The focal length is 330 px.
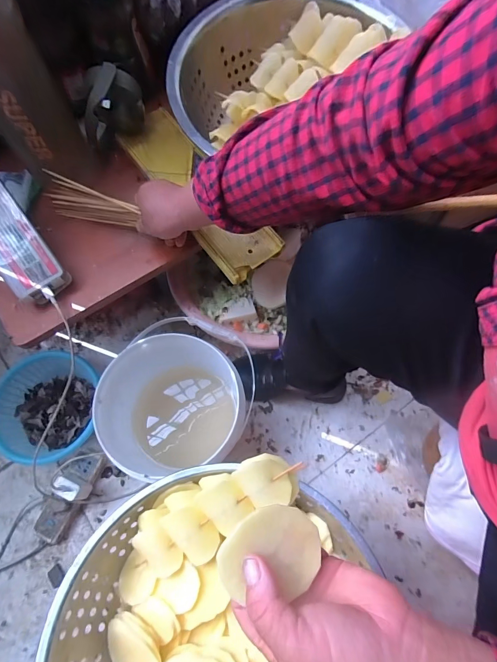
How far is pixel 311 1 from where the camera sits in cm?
56.8

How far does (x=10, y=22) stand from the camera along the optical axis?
42.0 centimetres

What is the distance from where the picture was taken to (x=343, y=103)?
26.0 centimetres

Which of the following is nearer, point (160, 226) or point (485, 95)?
point (485, 95)

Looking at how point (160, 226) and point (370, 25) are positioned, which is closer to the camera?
point (160, 226)

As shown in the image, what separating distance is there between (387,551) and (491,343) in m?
0.531

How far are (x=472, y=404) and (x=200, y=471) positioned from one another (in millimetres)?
293

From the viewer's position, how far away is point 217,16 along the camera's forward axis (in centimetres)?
55.5

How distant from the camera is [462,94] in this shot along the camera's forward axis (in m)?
0.195

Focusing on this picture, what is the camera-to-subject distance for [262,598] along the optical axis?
17.7cm

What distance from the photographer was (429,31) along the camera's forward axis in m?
0.210

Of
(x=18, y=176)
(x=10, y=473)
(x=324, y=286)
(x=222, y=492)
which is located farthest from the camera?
(x=10, y=473)

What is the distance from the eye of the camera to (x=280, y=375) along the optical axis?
2.122 ft

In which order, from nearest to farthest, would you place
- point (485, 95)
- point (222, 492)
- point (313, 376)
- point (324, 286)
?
point (485, 95), point (324, 286), point (222, 492), point (313, 376)

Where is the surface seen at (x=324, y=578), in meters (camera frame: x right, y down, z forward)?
(0.056, 0.183, 0.221)

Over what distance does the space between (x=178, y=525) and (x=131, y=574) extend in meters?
0.087

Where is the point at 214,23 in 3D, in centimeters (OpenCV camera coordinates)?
(-5.1, -45.1, 55.6)

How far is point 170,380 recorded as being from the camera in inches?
25.47

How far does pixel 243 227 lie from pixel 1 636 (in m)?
0.793

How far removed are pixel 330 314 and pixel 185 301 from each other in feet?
1.219

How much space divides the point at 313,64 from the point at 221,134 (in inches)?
6.69

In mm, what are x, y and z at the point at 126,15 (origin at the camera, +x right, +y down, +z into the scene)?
(-180, -458, 551)

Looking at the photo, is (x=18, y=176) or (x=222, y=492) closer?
(x=222, y=492)
